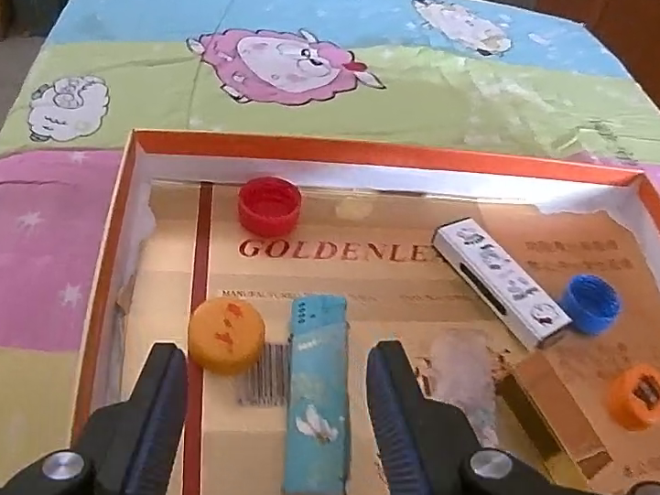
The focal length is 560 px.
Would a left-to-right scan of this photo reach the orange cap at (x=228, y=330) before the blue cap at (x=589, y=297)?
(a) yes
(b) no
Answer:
(a) yes
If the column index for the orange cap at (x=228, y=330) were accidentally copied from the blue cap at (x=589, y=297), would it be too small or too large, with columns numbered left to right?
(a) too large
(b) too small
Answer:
(a) too large
